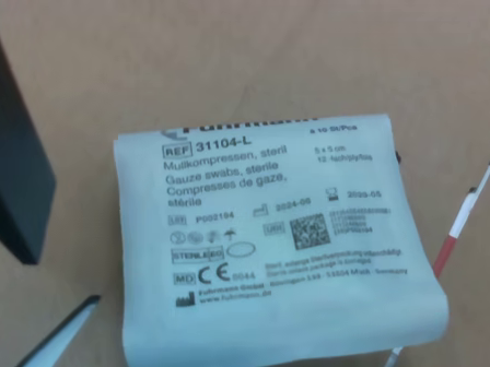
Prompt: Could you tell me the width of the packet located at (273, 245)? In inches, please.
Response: 2.7

